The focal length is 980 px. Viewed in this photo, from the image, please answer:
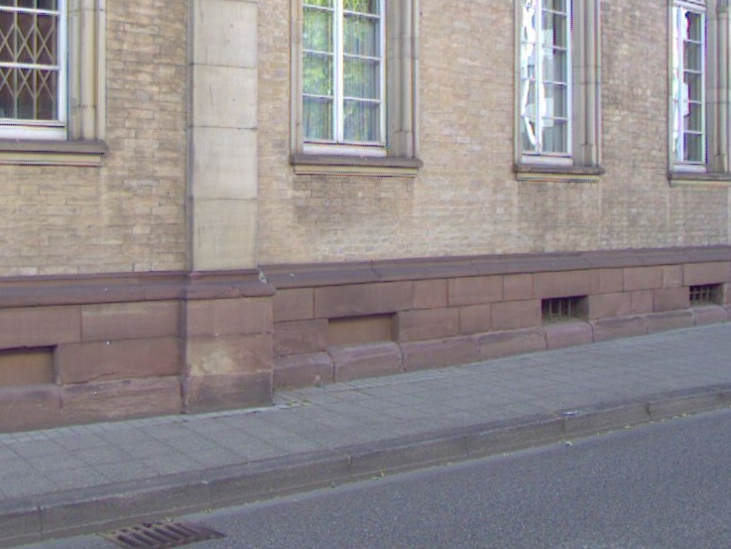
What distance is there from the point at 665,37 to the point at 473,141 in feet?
12.4

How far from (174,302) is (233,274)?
516mm

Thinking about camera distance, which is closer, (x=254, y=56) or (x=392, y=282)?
(x=254, y=56)

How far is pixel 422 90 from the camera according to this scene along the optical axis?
9037 mm

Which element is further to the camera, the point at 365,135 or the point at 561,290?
the point at 561,290

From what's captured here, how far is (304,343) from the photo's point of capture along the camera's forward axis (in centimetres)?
794

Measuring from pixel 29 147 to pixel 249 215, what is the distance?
1.94 meters

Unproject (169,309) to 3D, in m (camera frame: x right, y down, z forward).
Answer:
(-1.37, 0.24, 6.73)

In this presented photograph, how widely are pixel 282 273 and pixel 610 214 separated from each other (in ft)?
16.5

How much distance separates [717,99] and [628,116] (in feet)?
7.32

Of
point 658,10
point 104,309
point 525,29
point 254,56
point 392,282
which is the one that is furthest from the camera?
point 658,10

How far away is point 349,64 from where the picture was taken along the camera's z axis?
29.0 feet

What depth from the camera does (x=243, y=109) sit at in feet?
22.9

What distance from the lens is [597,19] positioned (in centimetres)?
1109

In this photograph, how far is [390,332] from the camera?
345 inches

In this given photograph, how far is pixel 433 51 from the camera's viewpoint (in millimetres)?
9117

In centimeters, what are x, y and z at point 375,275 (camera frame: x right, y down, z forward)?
(6, 0, 853)

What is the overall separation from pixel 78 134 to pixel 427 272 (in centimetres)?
377

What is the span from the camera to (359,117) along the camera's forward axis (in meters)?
8.91

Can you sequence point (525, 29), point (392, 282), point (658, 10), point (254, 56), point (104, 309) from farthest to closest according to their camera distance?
point (658, 10), point (525, 29), point (392, 282), point (254, 56), point (104, 309)

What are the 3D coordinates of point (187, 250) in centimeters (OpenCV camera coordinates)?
(-125, -15, 680)

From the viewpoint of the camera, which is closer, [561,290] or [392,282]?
[392,282]

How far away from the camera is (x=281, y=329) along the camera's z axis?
7765 millimetres
